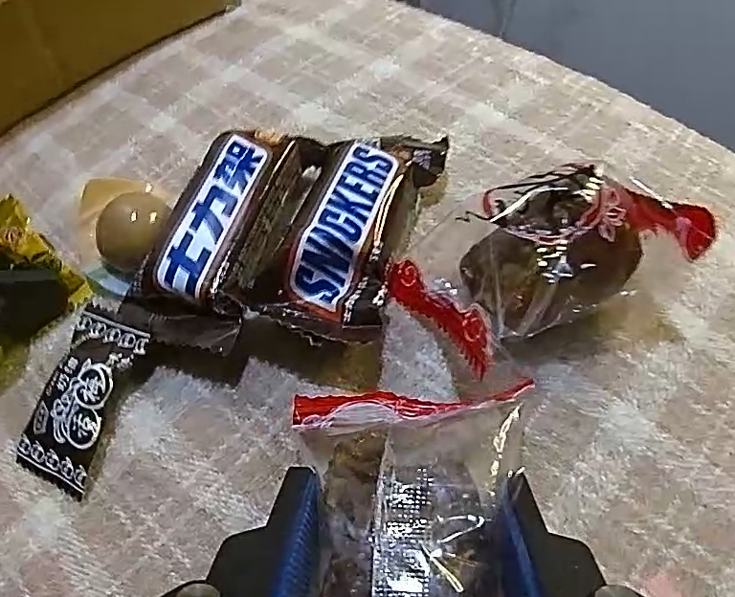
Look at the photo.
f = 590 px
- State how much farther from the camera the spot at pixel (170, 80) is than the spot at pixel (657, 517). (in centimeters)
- Around 11.1 cm, I think.
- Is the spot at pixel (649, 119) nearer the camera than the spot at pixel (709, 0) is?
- yes
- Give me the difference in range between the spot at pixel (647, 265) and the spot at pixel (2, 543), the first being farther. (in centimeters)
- It's 3.8 cm deeper.
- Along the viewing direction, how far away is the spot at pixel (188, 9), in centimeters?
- I'd say 25.1 cm.
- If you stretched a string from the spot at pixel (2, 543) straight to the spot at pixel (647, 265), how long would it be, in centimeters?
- About 20.1 cm, straight-line.
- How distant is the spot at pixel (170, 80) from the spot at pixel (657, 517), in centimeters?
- Roughly 24.0 cm.
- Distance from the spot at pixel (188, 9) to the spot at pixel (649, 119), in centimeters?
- I get 21.2 cm.
